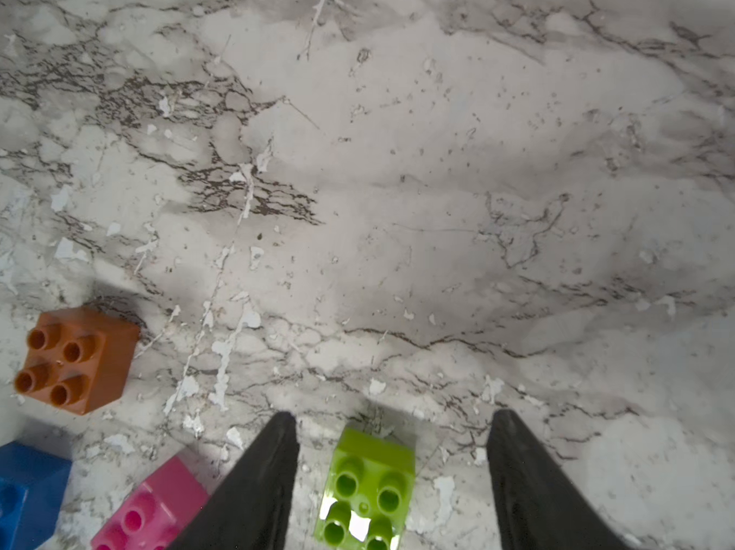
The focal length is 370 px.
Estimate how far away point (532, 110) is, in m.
0.16
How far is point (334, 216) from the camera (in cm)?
16.3
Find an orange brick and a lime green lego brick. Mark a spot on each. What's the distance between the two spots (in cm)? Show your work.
Orange brick: pixel (71, 375), depth ≈ 14.7 cm
Lime green lego brick: pixel (365, 506), depth ≈ 13.1 cm
Offset in the image plane ≈ 12.5 cm
Depth offset = 14.7 − 13.1 = 1.6 cm
Straight-line distance = √(offset in the image plane² + depth offset²) = √(12.5² + 1.6²) = 12.6 cm
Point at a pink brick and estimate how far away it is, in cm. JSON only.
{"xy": [165, 501], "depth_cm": 14.1}
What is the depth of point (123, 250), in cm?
16.9
